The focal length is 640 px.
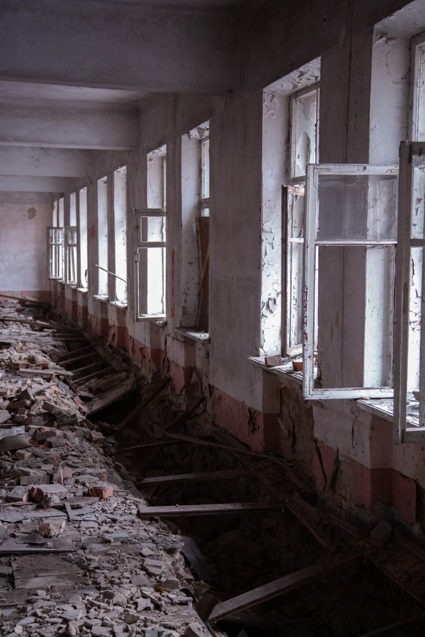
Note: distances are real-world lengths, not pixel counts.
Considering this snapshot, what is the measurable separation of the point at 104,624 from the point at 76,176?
12.6m

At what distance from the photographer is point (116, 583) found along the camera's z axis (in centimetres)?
391

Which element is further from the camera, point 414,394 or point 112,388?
point 112,388

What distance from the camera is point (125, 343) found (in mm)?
12320

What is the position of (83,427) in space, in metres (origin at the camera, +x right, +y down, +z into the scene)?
(-1.63, 1.37, 8.12)

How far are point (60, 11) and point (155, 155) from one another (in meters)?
4.26

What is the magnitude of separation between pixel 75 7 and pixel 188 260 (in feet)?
11.3

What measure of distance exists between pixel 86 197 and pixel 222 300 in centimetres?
971

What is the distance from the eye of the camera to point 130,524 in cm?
496

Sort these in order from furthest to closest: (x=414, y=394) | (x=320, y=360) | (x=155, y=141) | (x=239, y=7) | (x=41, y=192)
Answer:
1. (x=41, y=192)
2. (x=155, y=141)
3. (x=239, y=7)
4. (x=320, y=360)
5. (x=414, y=394)

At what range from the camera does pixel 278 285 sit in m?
5.85

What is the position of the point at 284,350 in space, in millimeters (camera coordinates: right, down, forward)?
(595, 265, 5346)

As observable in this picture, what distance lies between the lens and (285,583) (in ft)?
14.1

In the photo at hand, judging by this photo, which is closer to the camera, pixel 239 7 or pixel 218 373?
pixel 239 7

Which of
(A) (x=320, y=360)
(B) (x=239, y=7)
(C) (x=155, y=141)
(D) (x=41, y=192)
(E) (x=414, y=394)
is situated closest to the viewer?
(E) (x=414, y=394)

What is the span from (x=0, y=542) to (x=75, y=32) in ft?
13.6

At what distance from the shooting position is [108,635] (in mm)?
3311

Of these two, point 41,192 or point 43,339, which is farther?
point 41,192

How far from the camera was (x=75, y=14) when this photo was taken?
5.46 m

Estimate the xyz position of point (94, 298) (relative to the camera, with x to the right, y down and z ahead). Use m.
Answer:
(-2.58, -0.45, 14.16)

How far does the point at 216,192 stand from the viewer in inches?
270

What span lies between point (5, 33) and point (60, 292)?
15.5 metres

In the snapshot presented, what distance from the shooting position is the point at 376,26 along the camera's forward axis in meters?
3.93
